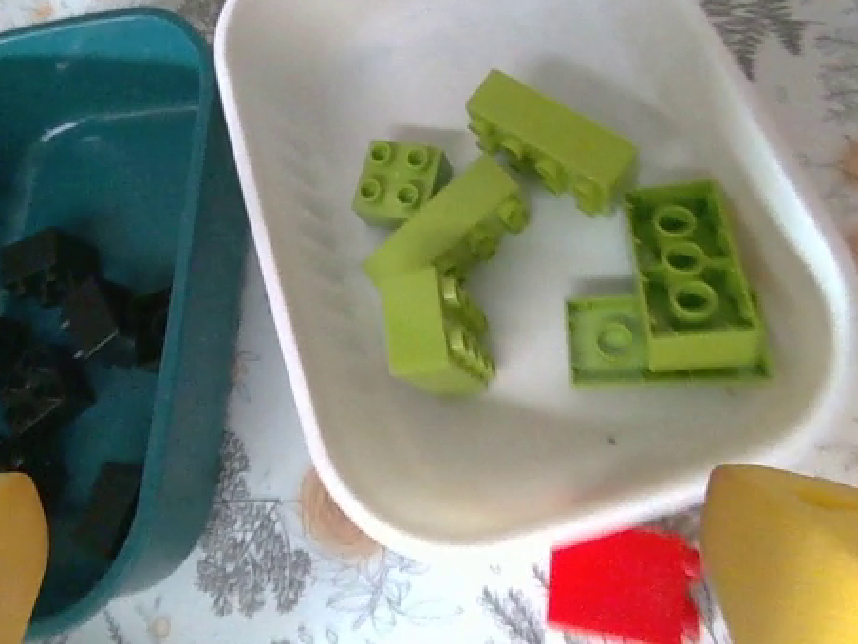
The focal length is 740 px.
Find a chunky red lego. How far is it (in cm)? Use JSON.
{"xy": [617, 586], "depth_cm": 21.8}
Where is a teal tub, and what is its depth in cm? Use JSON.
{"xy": [78, 126], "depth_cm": 38.6}
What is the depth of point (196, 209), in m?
0.271
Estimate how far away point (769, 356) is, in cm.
23.3
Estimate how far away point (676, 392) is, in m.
0.255
